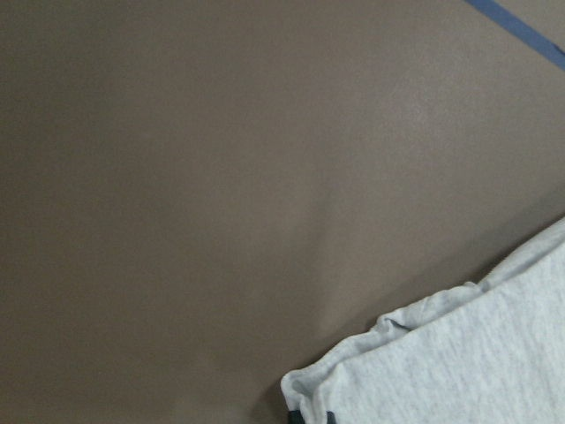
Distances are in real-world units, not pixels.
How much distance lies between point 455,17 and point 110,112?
168 millimetres

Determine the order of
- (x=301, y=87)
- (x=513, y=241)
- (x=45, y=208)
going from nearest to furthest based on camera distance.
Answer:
1. (x=45, y=208)
2. (x=301, y=87)
3. (x=513, y=241)

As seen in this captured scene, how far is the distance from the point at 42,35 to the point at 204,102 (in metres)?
0.07

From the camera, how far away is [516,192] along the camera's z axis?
205mm

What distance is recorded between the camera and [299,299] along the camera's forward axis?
176 mm

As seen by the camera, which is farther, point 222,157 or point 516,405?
point 516,405

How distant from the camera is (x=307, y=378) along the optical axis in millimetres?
174

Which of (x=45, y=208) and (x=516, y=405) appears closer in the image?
(x=45, y=208)

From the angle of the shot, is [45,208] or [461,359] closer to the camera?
[45,208]

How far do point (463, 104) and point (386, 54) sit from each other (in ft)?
0.15

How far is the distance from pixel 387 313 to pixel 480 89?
0.392 ft

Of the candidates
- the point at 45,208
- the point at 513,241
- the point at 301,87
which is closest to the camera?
the point at 45,208

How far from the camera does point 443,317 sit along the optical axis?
18.9 cm

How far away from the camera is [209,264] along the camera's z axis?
16.9cm

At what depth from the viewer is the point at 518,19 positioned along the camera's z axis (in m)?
0.21

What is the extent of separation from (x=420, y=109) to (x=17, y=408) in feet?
0.69

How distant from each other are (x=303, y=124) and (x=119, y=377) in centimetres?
12.8

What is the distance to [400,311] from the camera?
0.613 ft

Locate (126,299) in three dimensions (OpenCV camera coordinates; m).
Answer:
(-0.062, 0.033, 0.163)

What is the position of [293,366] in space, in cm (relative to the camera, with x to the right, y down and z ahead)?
(0.4, 6.4, 17.5)

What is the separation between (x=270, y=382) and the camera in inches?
6.73

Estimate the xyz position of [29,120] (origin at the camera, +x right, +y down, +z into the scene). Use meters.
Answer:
(-0.097, -0.036, 0.157)

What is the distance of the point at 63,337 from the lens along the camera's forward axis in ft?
0.52
